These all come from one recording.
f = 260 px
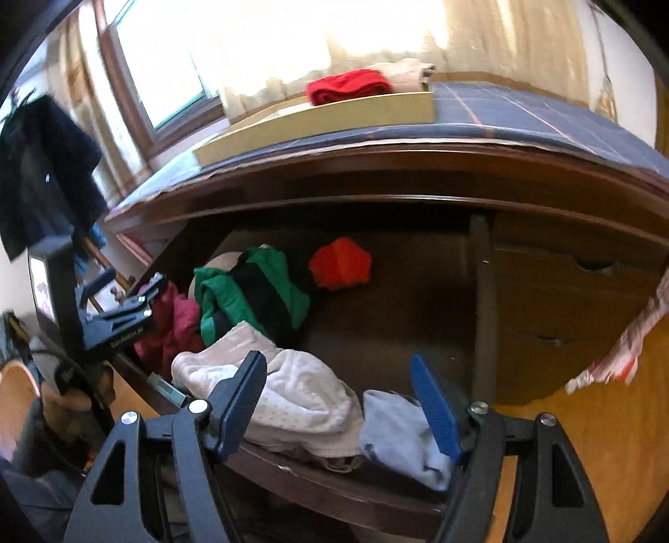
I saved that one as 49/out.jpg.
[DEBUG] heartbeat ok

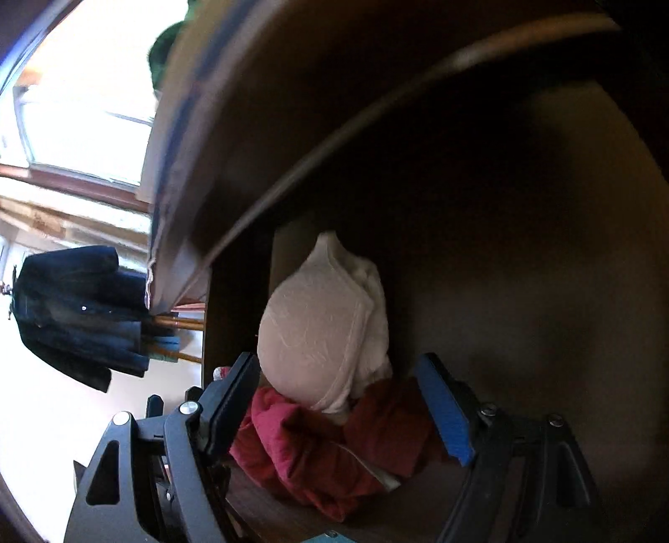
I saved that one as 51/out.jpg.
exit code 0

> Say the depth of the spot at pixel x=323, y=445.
14.1cm
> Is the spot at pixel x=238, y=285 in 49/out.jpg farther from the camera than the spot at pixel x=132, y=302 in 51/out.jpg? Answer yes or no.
no
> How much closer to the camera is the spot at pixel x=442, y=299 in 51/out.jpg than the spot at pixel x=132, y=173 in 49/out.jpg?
84.1cm
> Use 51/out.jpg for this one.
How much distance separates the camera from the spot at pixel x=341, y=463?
13.3cm
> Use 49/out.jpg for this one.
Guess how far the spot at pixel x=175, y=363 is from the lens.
16.6cm
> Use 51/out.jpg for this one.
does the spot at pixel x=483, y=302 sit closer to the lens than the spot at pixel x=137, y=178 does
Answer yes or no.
yes
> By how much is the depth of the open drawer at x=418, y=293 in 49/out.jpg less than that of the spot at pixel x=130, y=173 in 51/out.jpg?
68.5cm
